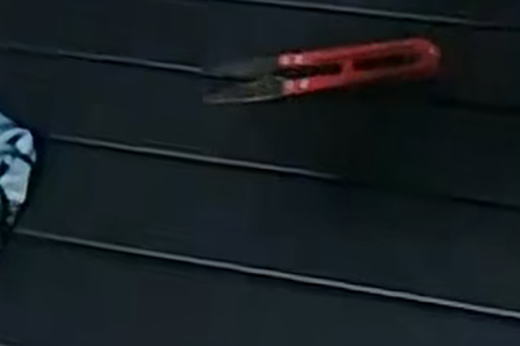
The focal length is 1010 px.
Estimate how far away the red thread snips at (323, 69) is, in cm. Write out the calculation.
Opposite edges: (211, 87), (441, 52)
Real size ≈ 11.8 cm
Size in the image = √((441 - 211)² + (87 - 52)²) = 233 px
Depth = focal length · real size / size in the image = 1010 · 11.8 / 233 = 51.2 cm
